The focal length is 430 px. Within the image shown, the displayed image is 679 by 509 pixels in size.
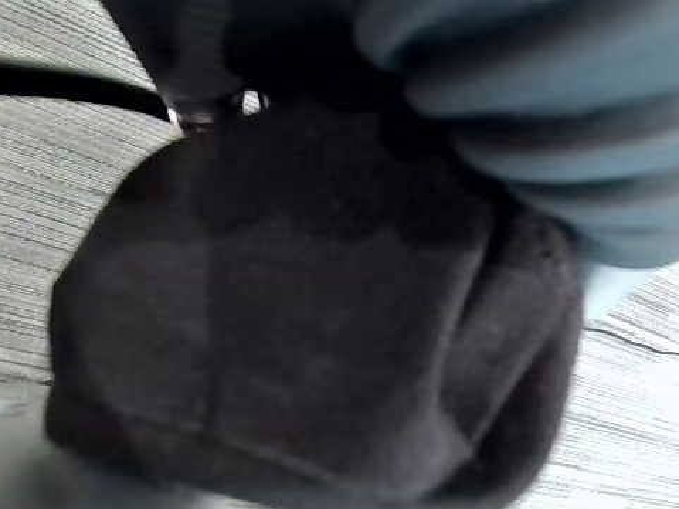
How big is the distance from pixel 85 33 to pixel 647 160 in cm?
64.8

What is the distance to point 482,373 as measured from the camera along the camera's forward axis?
7.8 centimetres

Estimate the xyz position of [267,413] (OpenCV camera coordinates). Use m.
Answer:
(-0.014, 0.030, 0.079)

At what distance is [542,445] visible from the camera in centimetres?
7.8

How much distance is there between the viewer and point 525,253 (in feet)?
0.261

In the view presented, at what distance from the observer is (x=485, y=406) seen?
0.078m

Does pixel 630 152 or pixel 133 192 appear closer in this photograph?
pixel 630 152

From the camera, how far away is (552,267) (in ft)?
0.259

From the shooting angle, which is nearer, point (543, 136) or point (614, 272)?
point (543, 136)

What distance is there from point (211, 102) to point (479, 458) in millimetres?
107

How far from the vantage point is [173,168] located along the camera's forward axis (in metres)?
0.089

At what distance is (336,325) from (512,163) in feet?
0.136

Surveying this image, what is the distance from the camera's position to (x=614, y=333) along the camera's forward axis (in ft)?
2.716

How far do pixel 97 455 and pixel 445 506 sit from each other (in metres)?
0.094

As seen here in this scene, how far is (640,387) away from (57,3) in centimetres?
114.1

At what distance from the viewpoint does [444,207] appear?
7.9 centimetres

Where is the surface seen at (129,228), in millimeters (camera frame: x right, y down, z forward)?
(-43, -5, 88)

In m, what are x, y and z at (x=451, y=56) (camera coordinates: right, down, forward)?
(0.017, -0.030, 0.067)

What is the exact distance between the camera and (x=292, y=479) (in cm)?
7.9

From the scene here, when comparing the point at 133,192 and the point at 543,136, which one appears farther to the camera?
the point at 133,192

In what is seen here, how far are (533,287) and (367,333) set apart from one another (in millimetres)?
32
